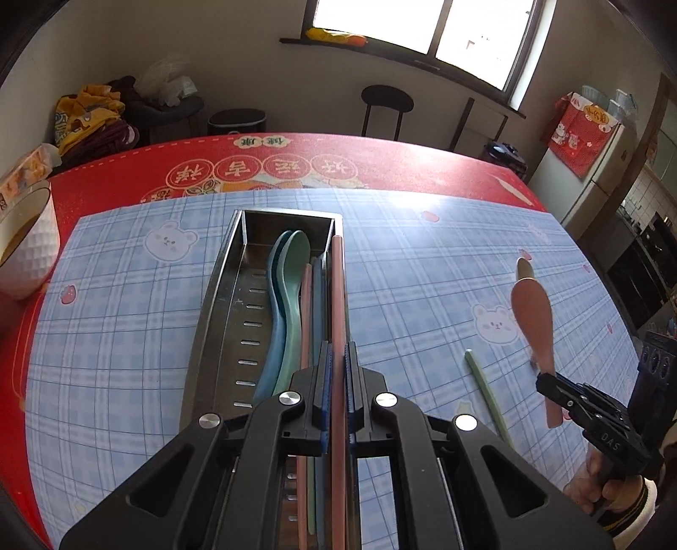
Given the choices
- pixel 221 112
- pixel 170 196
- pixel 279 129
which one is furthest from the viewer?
pixel 279 129

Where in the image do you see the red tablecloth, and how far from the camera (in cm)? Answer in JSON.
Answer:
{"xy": [381, 169], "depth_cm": 39.5}

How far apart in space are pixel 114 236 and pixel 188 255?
11.8cm

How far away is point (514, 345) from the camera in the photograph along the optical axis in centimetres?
22.7

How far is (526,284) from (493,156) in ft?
4.245

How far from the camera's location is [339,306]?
0.478ft

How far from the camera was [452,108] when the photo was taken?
109.9cm

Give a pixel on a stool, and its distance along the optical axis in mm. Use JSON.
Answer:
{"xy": [387, 102], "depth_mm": 960}

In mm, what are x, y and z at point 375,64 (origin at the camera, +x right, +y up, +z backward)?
(173, 973, -861)

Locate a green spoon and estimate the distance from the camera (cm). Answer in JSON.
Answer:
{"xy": [294, 271], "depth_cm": 20.8}

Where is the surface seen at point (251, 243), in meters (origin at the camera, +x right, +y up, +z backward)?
(-0.083, 0.037, -0.243)

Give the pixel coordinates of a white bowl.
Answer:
[26,250]

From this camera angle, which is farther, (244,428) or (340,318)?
(340,318)

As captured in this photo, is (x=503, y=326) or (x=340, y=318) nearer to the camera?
(x=340, y=318)

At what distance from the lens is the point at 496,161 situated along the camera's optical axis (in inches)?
42.30

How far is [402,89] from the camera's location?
984mm

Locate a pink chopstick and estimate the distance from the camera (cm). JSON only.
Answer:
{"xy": [337, 296], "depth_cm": 15.1}

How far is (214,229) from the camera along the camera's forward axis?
249mm

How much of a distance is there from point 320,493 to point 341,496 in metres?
0.059

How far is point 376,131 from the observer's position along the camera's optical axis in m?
1.117

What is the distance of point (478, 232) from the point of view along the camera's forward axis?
34.0cm

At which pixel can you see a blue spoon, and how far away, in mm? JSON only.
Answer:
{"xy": [276, 347], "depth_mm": 166}

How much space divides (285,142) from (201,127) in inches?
31.65
